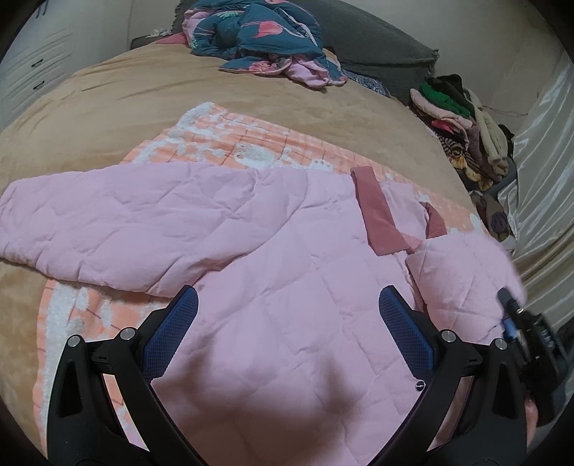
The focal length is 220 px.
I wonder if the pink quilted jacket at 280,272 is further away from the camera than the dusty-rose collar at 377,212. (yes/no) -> no
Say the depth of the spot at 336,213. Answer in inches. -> Maybe 11.8 inches.
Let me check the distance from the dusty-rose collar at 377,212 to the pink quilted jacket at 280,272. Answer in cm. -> I'd say 18.7 centimeters.
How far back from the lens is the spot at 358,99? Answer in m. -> I'd estimate 0.898 meters.
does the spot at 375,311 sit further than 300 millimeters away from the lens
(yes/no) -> no
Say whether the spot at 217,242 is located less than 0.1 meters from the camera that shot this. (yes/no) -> no
